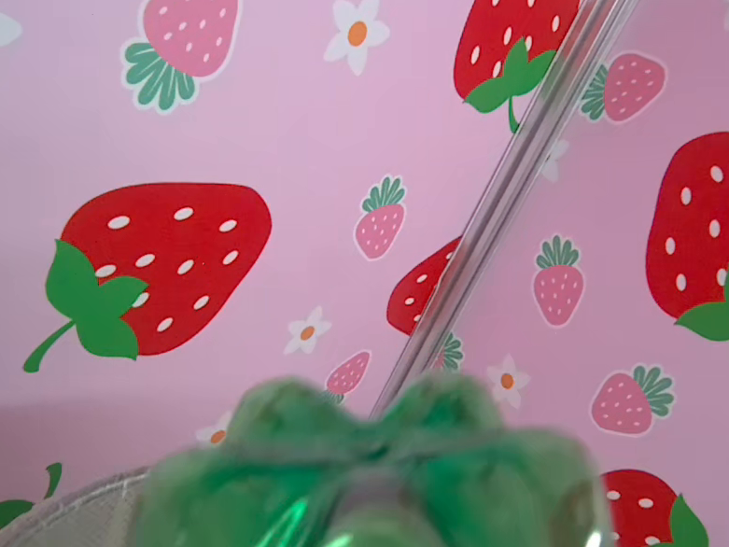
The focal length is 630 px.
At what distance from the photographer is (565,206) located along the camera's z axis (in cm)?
70.8

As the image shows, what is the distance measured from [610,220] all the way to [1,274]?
22.18 inches

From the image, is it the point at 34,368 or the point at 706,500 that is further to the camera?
the point at 706,500

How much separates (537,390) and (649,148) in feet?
0.932

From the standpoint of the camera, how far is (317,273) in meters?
0.642

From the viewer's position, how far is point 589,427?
69.2 centimetres

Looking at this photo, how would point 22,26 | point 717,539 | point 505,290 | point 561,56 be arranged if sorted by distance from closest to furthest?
point 22,26
point 717,539
point 561,56
point 505,290

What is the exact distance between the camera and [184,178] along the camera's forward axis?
0.484 metres

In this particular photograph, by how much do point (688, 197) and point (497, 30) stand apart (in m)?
0.246

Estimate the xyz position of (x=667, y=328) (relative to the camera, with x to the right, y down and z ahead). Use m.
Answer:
(0.317, 0.055, 0.629)

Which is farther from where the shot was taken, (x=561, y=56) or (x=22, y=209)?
(x=561, y=56)

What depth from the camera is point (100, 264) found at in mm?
478

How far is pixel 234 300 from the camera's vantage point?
585mm

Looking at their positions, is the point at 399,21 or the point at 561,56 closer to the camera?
the point at 399,21

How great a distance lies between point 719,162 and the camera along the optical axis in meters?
0.595

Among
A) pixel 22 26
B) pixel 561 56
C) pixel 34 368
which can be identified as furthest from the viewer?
pixel 561 56

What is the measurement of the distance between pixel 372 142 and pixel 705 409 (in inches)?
16.30

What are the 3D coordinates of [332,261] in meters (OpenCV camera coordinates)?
(-0.031, -0.008, 0.649)

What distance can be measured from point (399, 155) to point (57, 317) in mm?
331

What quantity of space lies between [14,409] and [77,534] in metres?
0.249

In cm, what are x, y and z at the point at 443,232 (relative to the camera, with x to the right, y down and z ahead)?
(9.6, -4.2, 74.8)

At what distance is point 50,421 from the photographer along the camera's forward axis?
0.526 m

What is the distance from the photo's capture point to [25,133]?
0.396 metres
